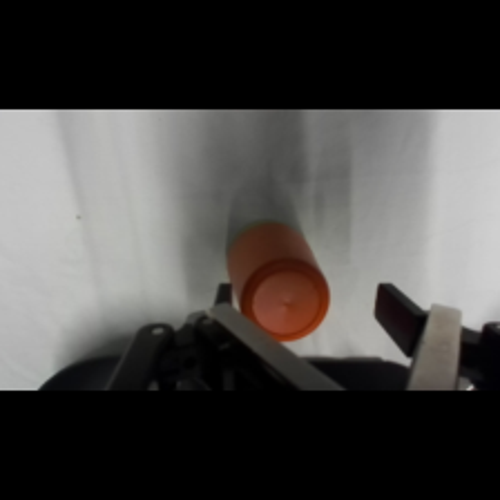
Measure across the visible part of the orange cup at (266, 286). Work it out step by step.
Physical span ≈ 5.2 cm
Opposite edges: (239, 299), (316, 263)
Span in pixels = sqrt((316 - 239)^2 + (299 - 263)^2) = 85 px
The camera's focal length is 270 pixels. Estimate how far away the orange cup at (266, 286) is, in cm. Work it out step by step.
Distance from the camera = focal length * physical span / span in pixels = 270 * 5.2 / 85 = 16.5 cm
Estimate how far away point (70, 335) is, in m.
0.271
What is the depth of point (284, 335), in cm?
17.2
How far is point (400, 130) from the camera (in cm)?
24.3
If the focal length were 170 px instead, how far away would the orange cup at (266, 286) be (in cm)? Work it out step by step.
Distance from the camera = focal length * physical span / span in pixels = 170 * 5.2 / 85 = 10.4 cm
